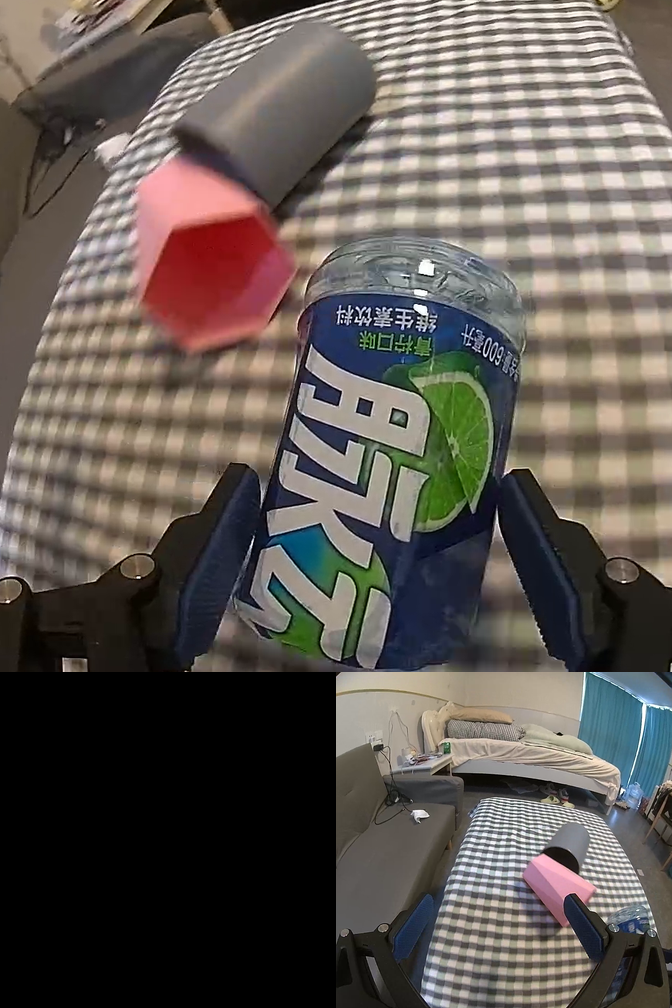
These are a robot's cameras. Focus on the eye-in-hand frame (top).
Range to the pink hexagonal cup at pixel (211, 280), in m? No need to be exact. 0.20 m.
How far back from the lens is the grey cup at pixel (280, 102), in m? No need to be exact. 0.21 m.
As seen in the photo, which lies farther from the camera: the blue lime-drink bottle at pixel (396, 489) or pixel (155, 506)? Pixel (155, 506).
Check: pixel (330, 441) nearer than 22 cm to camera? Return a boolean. True
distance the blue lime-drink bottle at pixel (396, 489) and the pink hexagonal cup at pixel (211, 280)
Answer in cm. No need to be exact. 14 cm.
